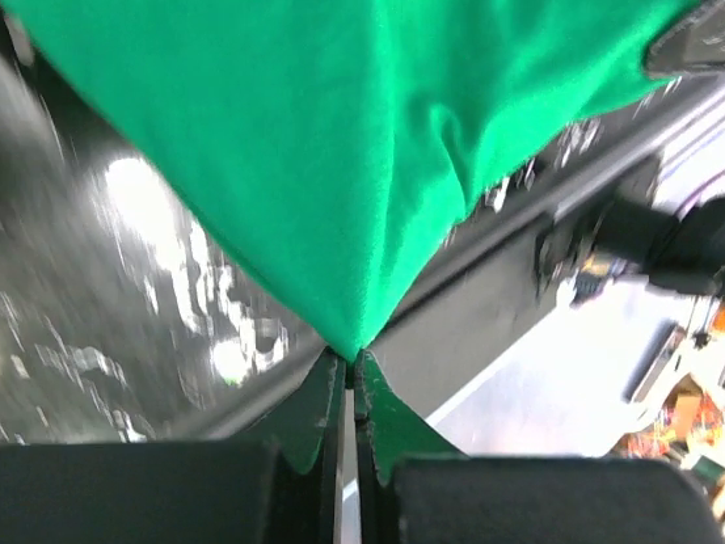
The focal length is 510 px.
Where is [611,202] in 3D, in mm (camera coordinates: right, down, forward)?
(234, -65, 483)

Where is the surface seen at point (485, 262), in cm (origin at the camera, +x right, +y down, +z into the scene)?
(10.0, -0.7, 41.8)

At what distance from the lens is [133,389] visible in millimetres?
259

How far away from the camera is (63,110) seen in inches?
7.68

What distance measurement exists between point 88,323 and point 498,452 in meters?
0.241

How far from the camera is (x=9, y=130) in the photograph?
0.613 ft

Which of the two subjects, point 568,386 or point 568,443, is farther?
point 568,443

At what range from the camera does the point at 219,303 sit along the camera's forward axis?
10.74 inches

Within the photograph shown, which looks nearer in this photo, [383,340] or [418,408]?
[383,340]

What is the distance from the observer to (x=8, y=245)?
0.657 ft

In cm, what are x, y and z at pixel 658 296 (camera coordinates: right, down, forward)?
(42.2, 3.6, 72.5)

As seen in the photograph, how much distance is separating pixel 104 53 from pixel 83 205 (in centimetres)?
6.6

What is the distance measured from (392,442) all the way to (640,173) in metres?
0.535

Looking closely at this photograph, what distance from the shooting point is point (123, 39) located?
0.584 ft

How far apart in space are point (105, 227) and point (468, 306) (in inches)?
11.39

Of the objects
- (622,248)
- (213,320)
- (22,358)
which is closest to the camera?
(22,358)

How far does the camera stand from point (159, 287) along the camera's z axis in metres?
0.248

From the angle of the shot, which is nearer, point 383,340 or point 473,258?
point 383,340

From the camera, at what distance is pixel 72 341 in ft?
0.755

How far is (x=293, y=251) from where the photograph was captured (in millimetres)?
160

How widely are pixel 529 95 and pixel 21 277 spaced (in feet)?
0.705

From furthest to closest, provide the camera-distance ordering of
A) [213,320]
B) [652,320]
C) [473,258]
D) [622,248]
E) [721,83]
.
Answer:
[652,320] > [721,83] > [622,248] > [473,258] > [213,320]

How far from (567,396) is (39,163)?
2.077 feet
